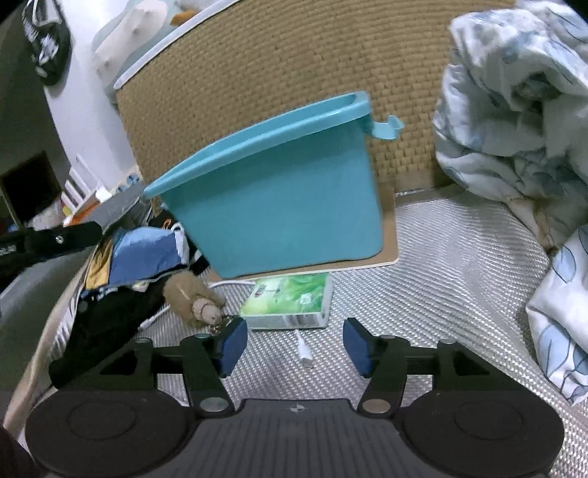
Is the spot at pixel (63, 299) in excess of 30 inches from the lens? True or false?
False

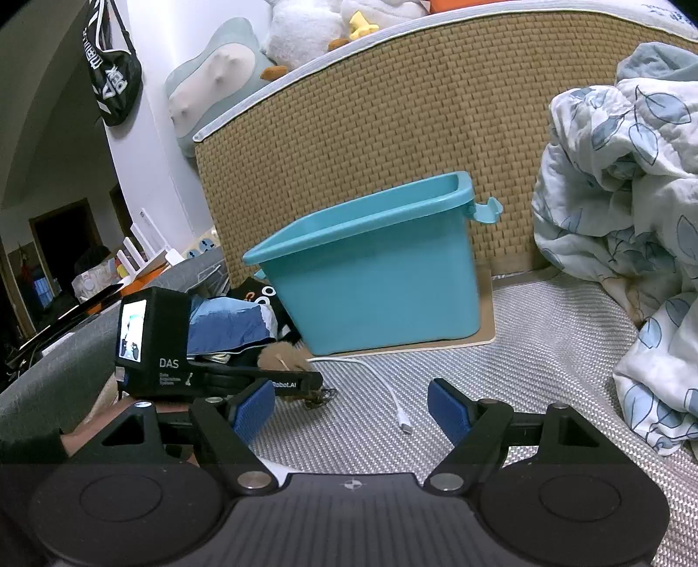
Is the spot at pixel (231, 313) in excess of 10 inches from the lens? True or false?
True

